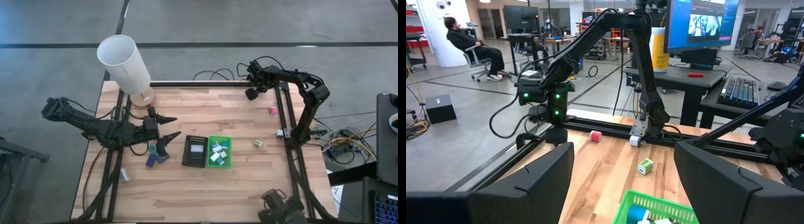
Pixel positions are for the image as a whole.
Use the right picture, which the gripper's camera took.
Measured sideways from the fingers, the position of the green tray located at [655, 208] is 8.8 cm to the right.
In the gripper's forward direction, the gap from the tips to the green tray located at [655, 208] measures 21.9 cm.
